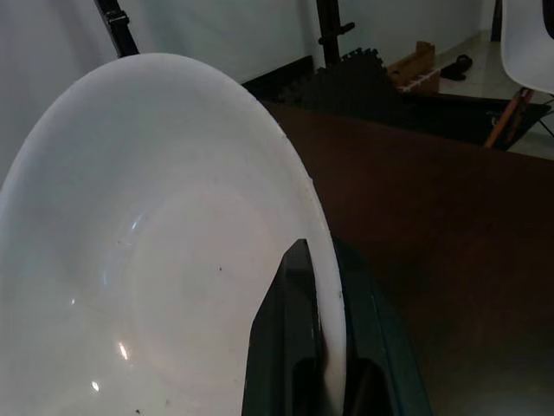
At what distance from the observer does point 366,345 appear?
0.215 feet

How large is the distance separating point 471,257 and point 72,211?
0.736 ft

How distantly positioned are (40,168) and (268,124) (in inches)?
4.14

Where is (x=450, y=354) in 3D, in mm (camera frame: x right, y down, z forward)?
(89, 75, 182)

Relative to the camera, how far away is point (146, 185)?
145mm

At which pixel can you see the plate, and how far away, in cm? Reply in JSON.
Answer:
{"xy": [148, 251], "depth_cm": 15.0}

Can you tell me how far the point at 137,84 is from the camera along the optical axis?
0.111 meters

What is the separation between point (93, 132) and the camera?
0.130 meters

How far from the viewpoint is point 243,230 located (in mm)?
124

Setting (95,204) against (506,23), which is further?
(506,23)

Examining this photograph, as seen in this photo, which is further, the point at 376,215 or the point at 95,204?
the point at 376,215

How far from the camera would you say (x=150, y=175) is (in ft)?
0.464

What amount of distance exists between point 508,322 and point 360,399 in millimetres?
163

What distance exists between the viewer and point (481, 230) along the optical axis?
0.786 feet

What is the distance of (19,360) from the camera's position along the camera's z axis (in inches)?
5.41

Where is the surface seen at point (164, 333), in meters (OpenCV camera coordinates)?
(-0.045, 0.050, 0.142)

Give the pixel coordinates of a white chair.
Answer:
(528, 43)

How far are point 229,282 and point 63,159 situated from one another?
0.080m

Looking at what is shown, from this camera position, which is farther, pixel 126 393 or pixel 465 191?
pixel 465 191
